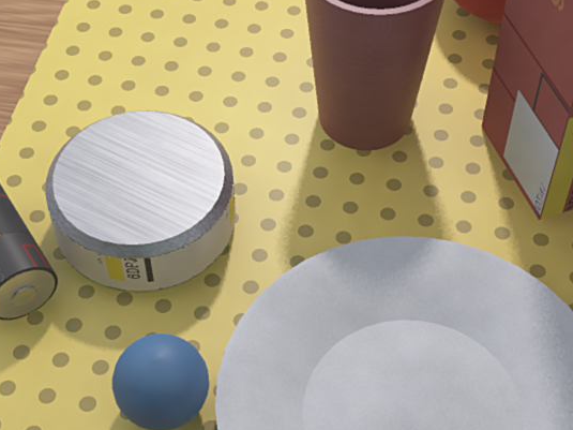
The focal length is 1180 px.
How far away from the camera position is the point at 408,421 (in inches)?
19.39

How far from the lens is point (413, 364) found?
1.670 ft

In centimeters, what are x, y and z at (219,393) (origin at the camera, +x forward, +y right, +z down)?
(48.5, -2.8, 7.3)

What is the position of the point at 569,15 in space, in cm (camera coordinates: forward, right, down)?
(47.6, 11.3, -8.0)

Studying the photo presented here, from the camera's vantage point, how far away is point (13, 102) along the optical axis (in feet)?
2.00

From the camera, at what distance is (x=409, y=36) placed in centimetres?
51.8

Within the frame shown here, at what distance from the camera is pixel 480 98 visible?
60.8cm

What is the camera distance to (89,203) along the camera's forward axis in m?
0.52

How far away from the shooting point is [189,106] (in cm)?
60.4

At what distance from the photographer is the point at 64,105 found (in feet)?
1.99

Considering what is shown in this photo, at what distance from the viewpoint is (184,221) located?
1.695ft

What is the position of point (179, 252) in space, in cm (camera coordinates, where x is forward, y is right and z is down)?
(51.5, -4.7, 1.6)
